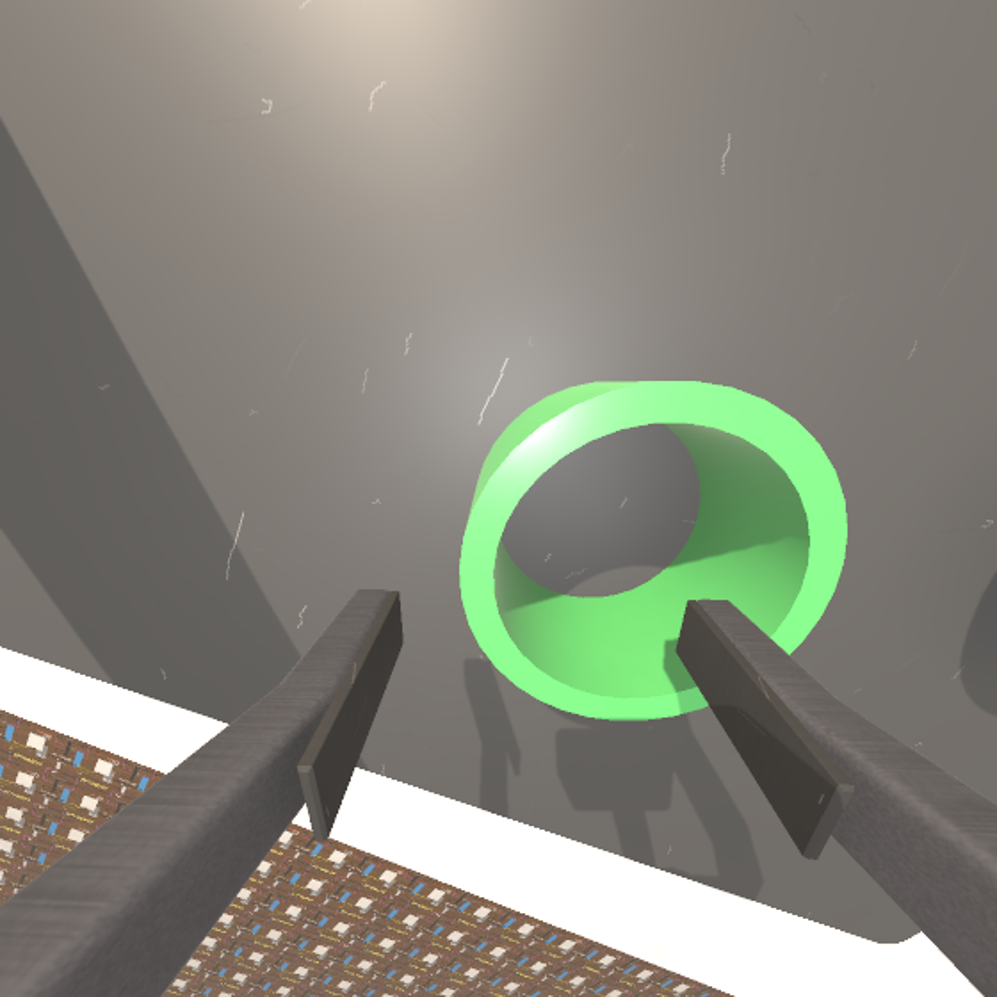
(1) For alignment with the roll of tape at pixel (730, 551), would you move the gripper left or right? Format: JSON
Solution: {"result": "right"}
(2) Is the spot at pixel (56, 264) to the gripper's left or to its right? Format: JSON
Solution: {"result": "left"}
(3) Please estimate how far the roll of tape lies ahead of the gripper tips along its pointing axis. (Unit: cm) Format: JSON
Solution: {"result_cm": 3.2}
(4) Find the gripper displacement, left-right and up-down in the camera view, that aligns it with the spot at pixel (415, 91). (Unit: cm) Format: JSON Positive means right and down.
Solution: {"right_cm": -3.3, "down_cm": -12.8}
(5) Is the spot at pixel (415, 91) beyond where the jaws end up after a 9.6 centimeters advance along their pointing direction? Format: JSON
Solution: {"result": false}
(6) To center the spot at pixel (474, 145) on the gripper's axis, what sideways and vertical motion is required? (Unit: cm) Format: JSON Use signs: + is right and down.
Solution: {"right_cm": -1.8, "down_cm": -11.6}
